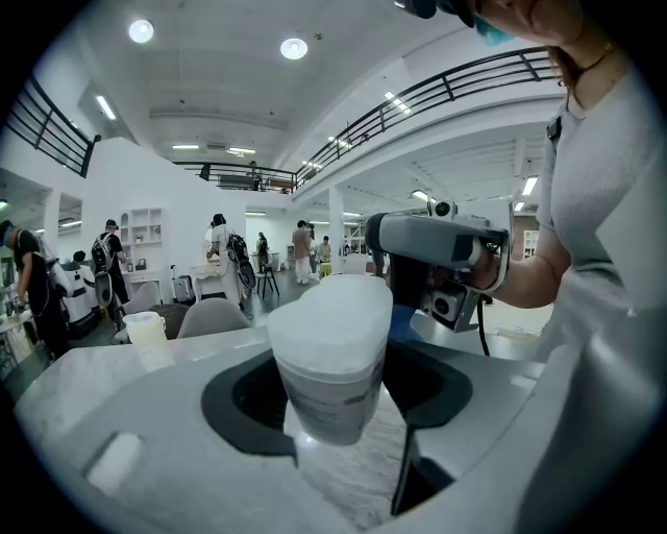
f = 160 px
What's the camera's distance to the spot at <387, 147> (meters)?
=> 2.183 m
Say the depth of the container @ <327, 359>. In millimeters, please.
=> 126 mm
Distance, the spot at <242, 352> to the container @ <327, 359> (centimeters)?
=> 43.6 cm
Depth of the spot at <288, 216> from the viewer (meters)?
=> 5.891 m
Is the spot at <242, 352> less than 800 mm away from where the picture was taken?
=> yes
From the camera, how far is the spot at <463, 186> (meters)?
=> 3.315 m
